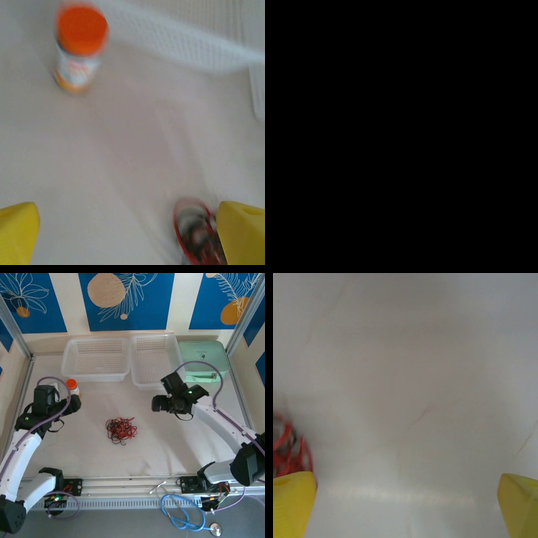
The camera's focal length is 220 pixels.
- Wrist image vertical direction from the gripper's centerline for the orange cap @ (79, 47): up
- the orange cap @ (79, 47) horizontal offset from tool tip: 45 millimeters left
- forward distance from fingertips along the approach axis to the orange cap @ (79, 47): 154 millimeters
